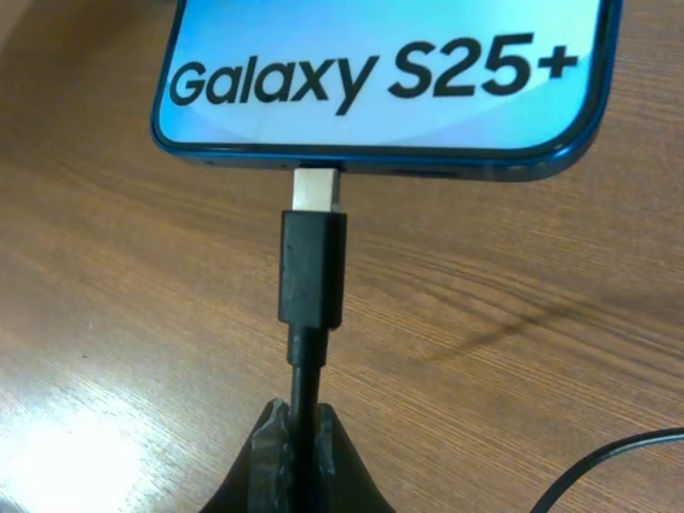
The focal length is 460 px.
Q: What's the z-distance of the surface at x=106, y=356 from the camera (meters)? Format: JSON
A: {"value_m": 0.404}
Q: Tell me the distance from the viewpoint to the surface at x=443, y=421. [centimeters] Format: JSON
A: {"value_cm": 29.8}
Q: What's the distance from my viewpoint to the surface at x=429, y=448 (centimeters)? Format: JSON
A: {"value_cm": 29.6}
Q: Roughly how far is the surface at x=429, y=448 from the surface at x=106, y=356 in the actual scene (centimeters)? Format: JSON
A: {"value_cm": 29.2}
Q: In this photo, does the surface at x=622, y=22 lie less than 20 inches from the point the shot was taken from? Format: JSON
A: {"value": true}
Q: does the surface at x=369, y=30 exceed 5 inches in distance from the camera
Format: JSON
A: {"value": false}
